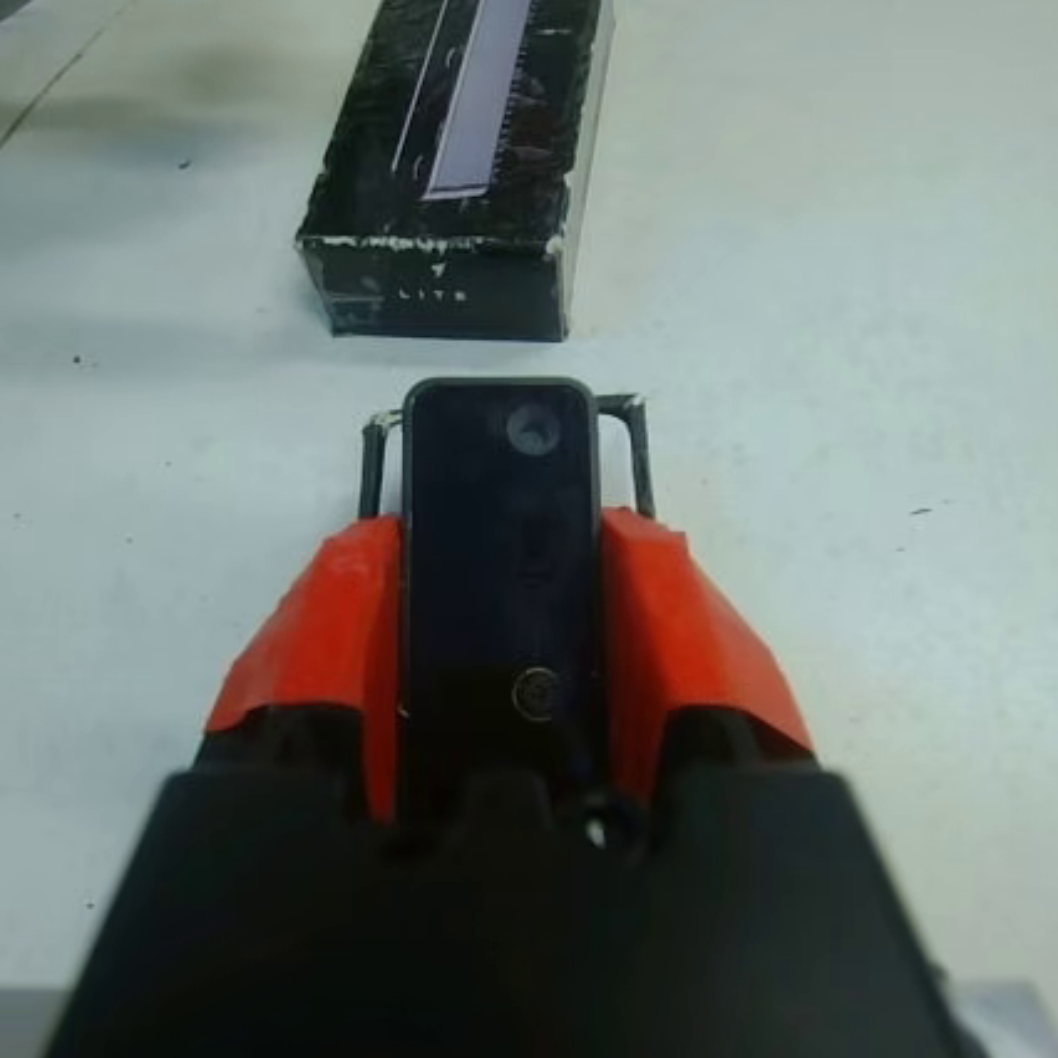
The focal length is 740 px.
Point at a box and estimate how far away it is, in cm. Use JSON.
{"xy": [440, 229], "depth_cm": 16.0}
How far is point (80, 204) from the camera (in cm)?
20.8
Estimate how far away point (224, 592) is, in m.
0.15
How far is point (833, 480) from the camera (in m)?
0.15
